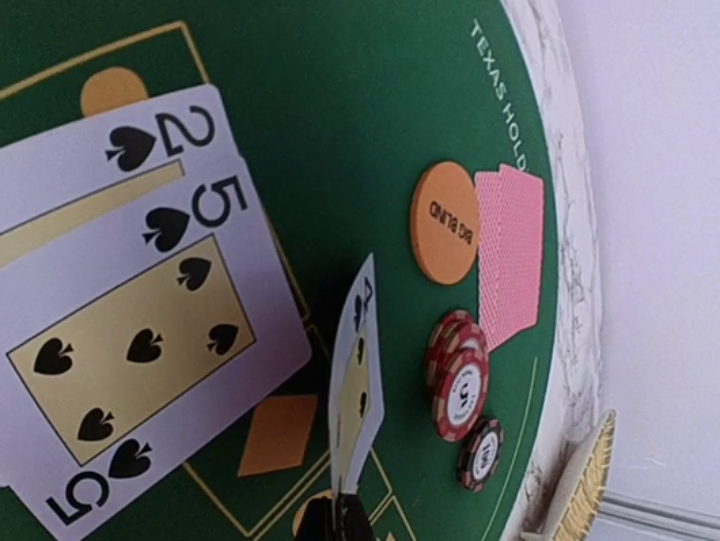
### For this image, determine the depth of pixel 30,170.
0.076m

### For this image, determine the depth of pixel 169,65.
0.097m

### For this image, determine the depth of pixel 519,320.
0.255m

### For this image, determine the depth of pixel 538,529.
0.373m

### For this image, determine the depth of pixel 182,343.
0.105m

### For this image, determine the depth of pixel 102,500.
0.089m

